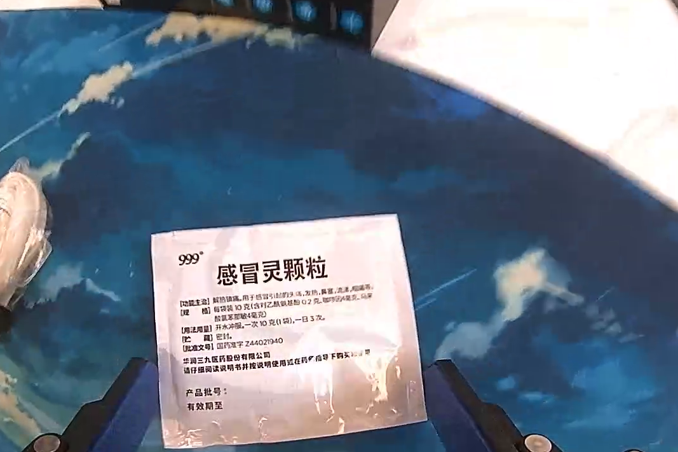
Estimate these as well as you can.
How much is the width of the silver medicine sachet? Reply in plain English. That'd be about 106 millimetres.
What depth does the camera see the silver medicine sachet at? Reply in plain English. Its depth is about 153 millimetres.
